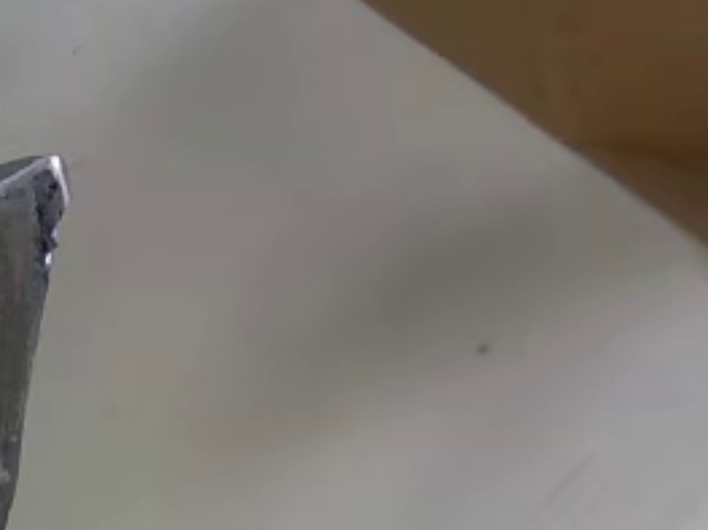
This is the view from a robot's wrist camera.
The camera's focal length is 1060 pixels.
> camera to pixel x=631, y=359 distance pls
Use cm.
Along the camera's viewing axis, pixel x=631, y=359 is 15.7 cm out.
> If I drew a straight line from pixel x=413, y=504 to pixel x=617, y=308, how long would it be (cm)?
The direct distance between pixel x=413, y=504 and pixel x=617, y=308 works out to 4.3 cm.
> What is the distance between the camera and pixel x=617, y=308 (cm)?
The z-distance from the camera to pixel x=617, y=308 is 16.1 cm.
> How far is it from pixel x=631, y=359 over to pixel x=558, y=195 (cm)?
Between pixel x=631, y=359 and pixel x=558, y=195, the distance is 3.0 cm.
